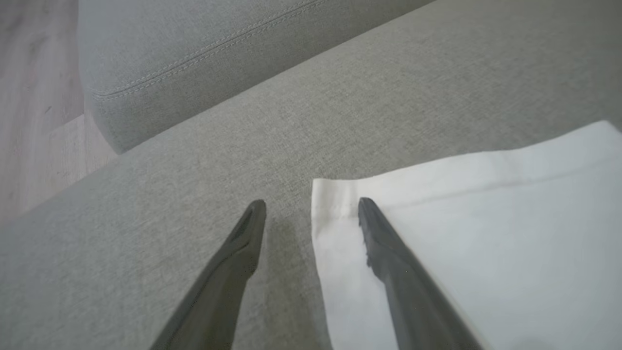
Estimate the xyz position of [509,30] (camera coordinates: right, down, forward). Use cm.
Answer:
(13.0, -10.2, 14.7)

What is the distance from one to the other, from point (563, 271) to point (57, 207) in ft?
0.888

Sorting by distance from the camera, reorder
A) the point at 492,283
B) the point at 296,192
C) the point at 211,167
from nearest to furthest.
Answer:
the point at 492,283, the point at 296,192, the point at 211,167

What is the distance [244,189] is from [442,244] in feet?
0.303

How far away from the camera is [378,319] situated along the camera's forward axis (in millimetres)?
82

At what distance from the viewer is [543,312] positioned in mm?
75

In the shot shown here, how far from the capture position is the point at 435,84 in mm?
133

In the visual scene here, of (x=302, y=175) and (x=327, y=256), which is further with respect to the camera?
(x=302, y=175)

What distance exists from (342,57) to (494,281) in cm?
16.1

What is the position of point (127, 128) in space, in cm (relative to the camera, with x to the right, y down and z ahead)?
(-21.5, -6.7, 27.1)

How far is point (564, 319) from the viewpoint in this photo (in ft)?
0.240

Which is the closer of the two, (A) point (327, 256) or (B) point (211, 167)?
(A) point (327, 256)

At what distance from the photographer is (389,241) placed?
7.9 centimetres

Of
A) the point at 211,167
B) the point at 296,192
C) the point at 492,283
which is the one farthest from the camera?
the point at 211,167

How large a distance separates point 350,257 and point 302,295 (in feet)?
0.078

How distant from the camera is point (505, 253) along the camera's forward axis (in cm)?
8.4

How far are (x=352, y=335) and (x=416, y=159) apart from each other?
7.9cm

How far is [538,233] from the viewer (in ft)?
0.281

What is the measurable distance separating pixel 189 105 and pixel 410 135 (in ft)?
0.838

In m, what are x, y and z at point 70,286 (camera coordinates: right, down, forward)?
(-0.121, 0.050, 0.113)

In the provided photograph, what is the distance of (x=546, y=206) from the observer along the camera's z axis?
3.53 inches

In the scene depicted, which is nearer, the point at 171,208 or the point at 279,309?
the point at 279,309

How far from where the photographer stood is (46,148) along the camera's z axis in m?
0.725
